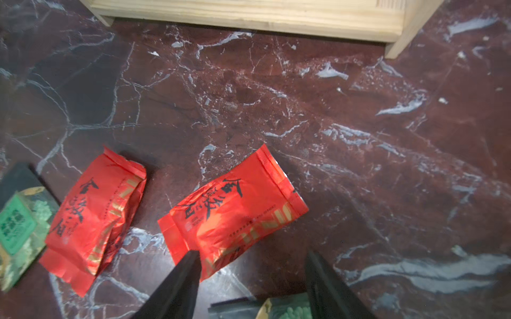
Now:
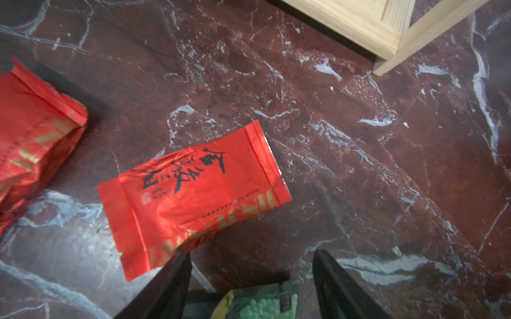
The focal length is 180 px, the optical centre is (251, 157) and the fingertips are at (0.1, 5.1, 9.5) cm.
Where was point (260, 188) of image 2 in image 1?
[276, 204]
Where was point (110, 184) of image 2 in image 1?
[165, 218]
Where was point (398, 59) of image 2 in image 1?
[408, 37]
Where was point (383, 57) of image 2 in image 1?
[389, 41]
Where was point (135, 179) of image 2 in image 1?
[180, 212]
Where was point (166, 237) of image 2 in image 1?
[205, 255]
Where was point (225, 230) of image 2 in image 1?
[254, 244]
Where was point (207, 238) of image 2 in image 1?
[241, 253]
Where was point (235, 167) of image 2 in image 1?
[251, 189]
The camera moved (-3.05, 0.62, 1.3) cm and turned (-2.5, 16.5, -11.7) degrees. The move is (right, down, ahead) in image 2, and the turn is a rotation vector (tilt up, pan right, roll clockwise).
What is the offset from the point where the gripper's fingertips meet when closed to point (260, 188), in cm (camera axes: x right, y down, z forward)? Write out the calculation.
In image 1: (276, 204)
Lens distortion: small
Without the rotation = (276, 204) rotated by (2.5, -16.5, 11.7) degrees = (215, 195)
Disparity in x = 215 - 260 = -45 px
Pixels from centre = 215 - 251 = -36 px
Depth = (focal length * move right - pixels from centre * move ahead) / disparity = (180 * (-3.05) - (-36) * 1.3) / (-45) = (-549 - (-46.8)) / (-45) = -502.2 / (-45) = 11.2 cm
Right of the camera = (x - centre x) * depth / focal length = (260 - 251) * 11.2 / 180 = 0.6 cm
Down from the camera = (y - centre y) * depth / focal length = (188 - 157) * 11.2 / 180 = 1.9 cm
Offset = (right, down, depth) - fingertips = (0.6, 1.9, 11.2) - (0.1, 5.1, 9.5) = (0.5, -3.2, 1.7) cm
Would closing now pinch that exact spot? no
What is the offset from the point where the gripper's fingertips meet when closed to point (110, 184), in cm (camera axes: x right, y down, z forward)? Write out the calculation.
In image 1: (165, 218)
Lens distortion: small
Without the rotation = (165, 218) rotated by (2.5, -16.5, 11.7) degrees = (78, 193)
Disparity in x = 78 - 110 = -32 px
Pixels from centre = 78 - 251 = -173 px
Depth = (focal length * move right - pixels from centre * move ahead) / disparity = (180 * (-3.05) - (-173) * 1.3) / (-32) = (-549 - (-224.9)) / (-32) = -324.1 / (-32) = 10.1 cm
Right of the camera = (x - centre x) * depth / focal length = (110 - 251) * 10.1 / 180 = -7.9 cm
Down from the camera = (y - centre y) * depth / focal length = (184 - 157) * 10.1 / 180 = 1.5 cm
Offset = (right, down, depth) - fingertips = (-7.9, 1.5, 10.1) - (0.1, 5.1, 9.5) = (-8.0, -3.6, 0.6) cm
Would closing now pinch that exact spot? no
